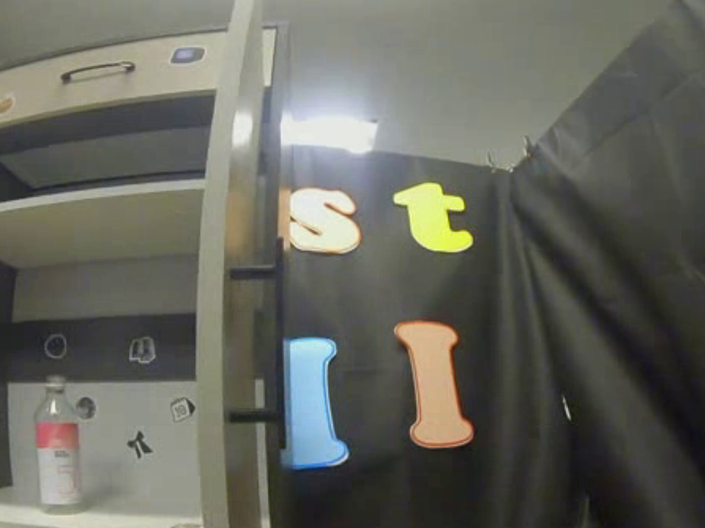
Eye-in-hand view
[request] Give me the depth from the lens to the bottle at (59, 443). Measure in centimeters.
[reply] 49.7 cm or so.
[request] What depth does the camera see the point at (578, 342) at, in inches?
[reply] I'd estimate 40.4 in.
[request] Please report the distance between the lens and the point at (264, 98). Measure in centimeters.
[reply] Depth: 60.6 cm.
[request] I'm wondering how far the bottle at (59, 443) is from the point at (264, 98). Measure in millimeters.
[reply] Close to 543 mm.
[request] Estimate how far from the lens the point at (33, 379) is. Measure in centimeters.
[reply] About 69.8 cm from the camera.
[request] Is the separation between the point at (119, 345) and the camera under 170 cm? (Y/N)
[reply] Y
